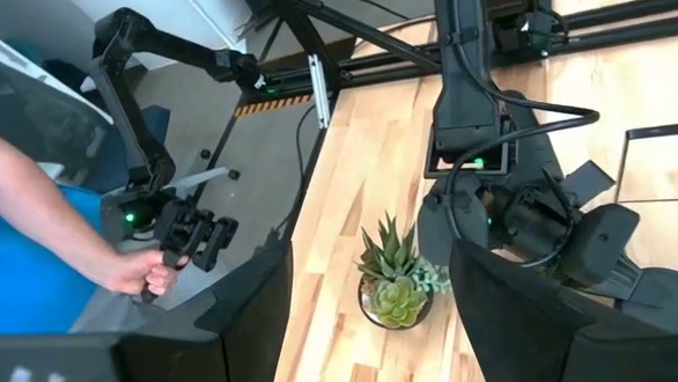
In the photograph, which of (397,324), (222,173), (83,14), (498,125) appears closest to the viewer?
(498,125)

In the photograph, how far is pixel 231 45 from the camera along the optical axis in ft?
10.790

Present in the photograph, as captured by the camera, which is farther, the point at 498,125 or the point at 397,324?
the point at 397,324

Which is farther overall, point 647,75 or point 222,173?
point 222,173

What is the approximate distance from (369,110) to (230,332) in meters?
0.751

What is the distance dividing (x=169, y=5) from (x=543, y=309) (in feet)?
11.680

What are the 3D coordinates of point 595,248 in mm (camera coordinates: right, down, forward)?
(185, 41, 268)

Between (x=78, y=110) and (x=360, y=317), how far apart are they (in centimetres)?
207.3

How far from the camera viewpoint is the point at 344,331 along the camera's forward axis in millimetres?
565

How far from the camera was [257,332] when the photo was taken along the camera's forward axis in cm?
7.3

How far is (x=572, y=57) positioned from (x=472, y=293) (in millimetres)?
685

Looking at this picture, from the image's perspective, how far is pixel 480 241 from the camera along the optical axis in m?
0.289

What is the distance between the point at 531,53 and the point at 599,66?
0.348 ft

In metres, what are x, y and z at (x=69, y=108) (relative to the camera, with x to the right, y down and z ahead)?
(-1.394, -0.428, 1.922)

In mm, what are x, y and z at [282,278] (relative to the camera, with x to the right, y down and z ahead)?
(-13, 21, 90)

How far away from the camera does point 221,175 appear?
232.2 centimetres

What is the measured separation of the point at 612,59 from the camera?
58.4 cm

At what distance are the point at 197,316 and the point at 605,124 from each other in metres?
0.638

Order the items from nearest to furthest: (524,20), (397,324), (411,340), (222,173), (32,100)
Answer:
(397,324), (411,340), (524,20), (32,100), (222,173)

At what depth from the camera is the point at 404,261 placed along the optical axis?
1.594ft

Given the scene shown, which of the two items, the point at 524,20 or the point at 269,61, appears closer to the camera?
the point at 524,20

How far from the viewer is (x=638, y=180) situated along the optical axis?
481mm

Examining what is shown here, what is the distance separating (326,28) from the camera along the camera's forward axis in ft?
2.716
